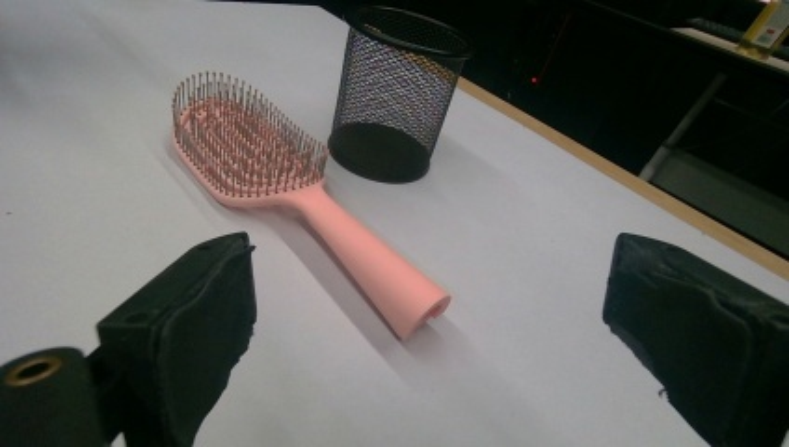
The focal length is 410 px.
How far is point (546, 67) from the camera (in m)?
1.936
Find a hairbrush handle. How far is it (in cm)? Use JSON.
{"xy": [373, 256], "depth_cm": 19.8}
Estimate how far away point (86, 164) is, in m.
0.236
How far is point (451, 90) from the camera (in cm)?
27.7
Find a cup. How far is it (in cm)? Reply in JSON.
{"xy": [395, 88], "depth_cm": 25.8}
